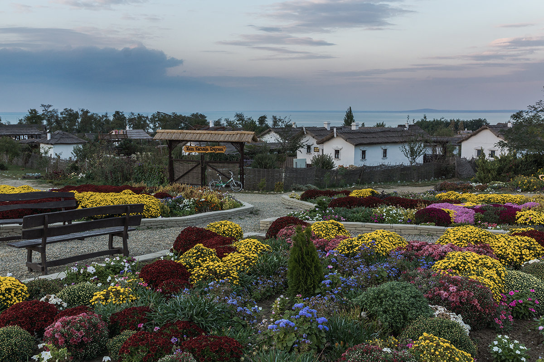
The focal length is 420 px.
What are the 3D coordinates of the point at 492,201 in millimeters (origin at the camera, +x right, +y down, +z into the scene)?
(7128, 668, 13758)

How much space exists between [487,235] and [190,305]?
5453 mm

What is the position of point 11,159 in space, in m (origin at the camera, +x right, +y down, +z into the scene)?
(-24.79, -2.01, 40.44)

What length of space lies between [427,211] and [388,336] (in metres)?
6.64

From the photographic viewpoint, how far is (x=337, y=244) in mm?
7211

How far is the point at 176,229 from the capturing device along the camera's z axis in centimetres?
1087

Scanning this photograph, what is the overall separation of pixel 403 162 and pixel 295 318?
3685 centimetres

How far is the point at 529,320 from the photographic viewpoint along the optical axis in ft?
17.4

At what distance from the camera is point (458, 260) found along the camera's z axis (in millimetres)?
5844

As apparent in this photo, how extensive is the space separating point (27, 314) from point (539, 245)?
761 centimetres

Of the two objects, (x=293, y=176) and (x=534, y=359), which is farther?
(x=293, y=176)

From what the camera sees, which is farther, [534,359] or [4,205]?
[4,205]

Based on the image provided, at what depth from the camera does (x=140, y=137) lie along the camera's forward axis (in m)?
63.2

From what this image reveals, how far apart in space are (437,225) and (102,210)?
755 cm

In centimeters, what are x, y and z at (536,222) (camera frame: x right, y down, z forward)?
(634, 100, 1018)

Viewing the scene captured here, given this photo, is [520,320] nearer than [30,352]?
No

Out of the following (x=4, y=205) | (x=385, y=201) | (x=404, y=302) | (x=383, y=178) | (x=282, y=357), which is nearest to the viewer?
(x=282, y=357)

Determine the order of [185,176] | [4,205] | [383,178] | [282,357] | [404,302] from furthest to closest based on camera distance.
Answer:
[383,178] > [185,176] > [4,205] > [404,302] > [282,357]

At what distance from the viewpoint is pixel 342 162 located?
3722cm

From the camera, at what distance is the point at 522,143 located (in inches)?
1057

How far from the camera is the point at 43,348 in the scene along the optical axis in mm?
4238

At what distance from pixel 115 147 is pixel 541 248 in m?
37.2

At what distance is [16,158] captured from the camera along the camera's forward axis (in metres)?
41.0
